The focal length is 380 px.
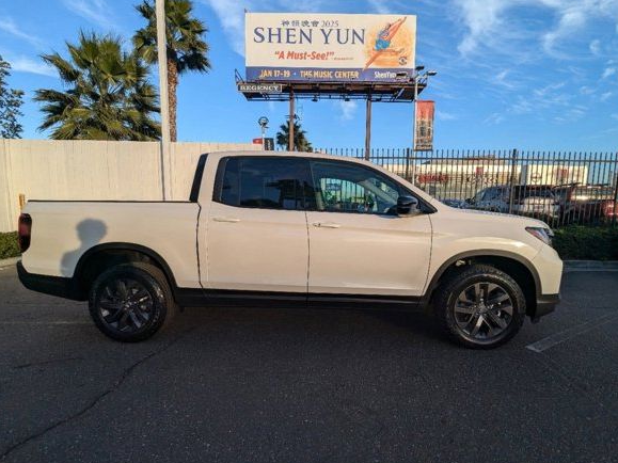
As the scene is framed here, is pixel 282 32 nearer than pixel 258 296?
No

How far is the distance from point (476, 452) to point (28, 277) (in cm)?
426

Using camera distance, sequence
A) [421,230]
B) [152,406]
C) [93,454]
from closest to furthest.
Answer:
1. [93,454]
2. [152,406]
3. [421,230]

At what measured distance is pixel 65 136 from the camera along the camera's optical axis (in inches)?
484

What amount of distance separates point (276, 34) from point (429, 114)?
26.3 ft

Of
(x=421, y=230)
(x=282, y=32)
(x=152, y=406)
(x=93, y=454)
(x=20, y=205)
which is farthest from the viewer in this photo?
(x=282, y=32)

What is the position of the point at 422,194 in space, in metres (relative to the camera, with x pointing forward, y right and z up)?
(3.78, 1.13, 0.36)

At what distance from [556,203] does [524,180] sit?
107cm

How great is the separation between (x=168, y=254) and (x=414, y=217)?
239cm

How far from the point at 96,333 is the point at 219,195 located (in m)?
2.02

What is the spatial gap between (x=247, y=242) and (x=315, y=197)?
794mm

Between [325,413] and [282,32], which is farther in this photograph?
[282,32]

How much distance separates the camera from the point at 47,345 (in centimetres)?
381

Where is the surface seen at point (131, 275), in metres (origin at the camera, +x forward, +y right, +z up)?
(3.75, -1.71, -0.43)

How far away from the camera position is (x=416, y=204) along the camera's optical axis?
11.8ft

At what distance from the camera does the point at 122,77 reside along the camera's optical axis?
1316 cm

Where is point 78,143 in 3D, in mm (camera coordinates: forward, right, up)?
(10140, -5948, 2268)

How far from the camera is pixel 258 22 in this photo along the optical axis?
17.1 metres

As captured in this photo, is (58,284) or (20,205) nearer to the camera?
(58,284)

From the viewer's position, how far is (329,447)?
2320 millimetres

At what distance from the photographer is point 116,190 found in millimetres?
10409

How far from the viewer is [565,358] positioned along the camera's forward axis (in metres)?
3.54

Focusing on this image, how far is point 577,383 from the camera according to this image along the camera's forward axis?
3.09 meters
